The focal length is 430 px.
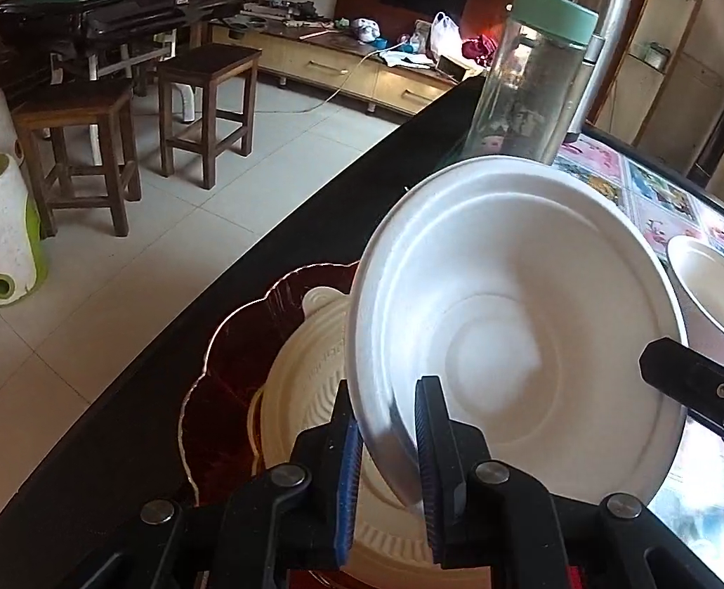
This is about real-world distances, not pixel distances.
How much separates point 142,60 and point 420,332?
1967mm

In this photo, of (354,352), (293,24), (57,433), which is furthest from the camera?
(293,24)

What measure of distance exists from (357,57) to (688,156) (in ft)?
6.322

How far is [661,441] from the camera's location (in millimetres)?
123

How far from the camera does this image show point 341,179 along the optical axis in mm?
375

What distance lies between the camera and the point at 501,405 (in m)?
0.155

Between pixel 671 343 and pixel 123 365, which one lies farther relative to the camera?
pixel 123 365

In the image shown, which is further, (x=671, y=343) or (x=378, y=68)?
(x=378, y=68)

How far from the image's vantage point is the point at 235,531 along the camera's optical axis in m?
0.064

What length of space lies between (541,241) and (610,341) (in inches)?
1.97

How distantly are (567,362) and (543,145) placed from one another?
0.221 meters

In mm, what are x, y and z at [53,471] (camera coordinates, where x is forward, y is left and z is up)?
(161, 154, -88)

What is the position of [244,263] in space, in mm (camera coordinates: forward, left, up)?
(284, 80, 20)

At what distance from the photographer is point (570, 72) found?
0.263 meters

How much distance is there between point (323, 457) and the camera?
8.7 cm

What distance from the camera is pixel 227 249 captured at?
133.5cm

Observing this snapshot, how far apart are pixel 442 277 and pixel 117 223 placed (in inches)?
55.25

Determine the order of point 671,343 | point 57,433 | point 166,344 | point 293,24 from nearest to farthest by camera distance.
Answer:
point 671,343 → point 166,344 → point 57,433 → point 293,24

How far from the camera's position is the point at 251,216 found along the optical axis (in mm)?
1458

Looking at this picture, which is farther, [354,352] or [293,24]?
[293,24]

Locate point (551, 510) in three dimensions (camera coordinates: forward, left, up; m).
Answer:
(0.063, -0.032, -0.038)

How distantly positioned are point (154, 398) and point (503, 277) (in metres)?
0.179

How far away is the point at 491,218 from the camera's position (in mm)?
147
